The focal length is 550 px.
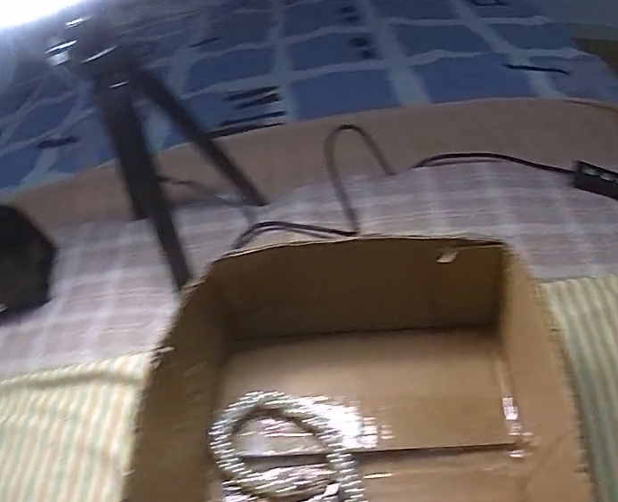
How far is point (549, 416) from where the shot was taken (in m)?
0.21

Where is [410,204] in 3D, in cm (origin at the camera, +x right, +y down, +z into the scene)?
(7.5, -3.6, 40.4)

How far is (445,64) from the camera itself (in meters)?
0.63

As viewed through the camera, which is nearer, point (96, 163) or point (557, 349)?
point (557, 349)

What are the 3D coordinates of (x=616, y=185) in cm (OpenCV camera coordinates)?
(23.7, -6.3, 37.6)

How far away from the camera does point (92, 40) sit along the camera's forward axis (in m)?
0.31

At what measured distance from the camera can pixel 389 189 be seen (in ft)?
1.38

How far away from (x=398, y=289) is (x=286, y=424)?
9.3 cm

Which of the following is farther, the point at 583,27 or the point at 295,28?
the point at 583,27

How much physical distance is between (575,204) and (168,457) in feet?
1.09

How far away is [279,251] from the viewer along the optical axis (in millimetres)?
283

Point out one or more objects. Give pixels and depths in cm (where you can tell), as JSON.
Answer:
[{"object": "pearl rope necklace", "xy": [286, 468]}, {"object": "power cable", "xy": [613, 183]}, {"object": "box", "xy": [356, 292], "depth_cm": 29.5}]

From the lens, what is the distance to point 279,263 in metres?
0.29

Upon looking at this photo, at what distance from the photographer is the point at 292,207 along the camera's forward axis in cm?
42.5

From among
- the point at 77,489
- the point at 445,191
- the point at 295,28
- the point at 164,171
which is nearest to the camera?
the point at 77,489

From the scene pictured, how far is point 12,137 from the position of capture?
2.464ft

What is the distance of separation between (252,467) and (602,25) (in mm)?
1788

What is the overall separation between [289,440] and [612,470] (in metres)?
0.17
